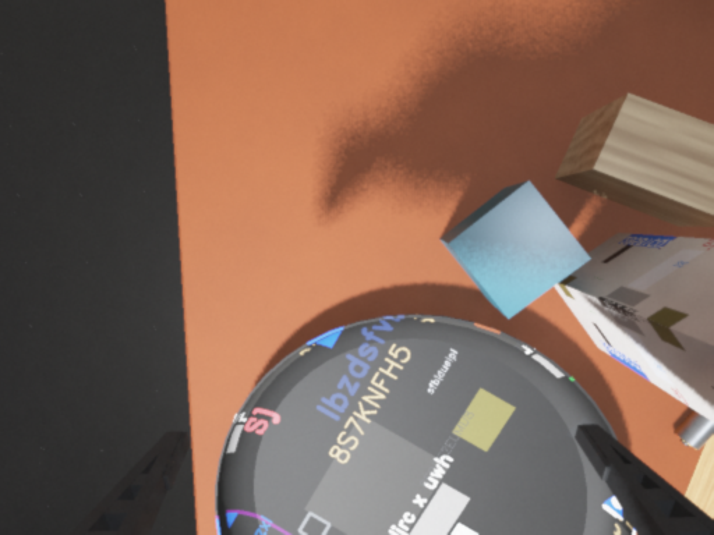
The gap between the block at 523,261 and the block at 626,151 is 1.8 cm.
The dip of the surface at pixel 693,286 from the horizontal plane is 90°.
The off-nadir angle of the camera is 8°.
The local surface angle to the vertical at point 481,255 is 90°.
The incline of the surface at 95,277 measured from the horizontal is 0°.
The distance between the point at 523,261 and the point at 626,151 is 5.0 cm.
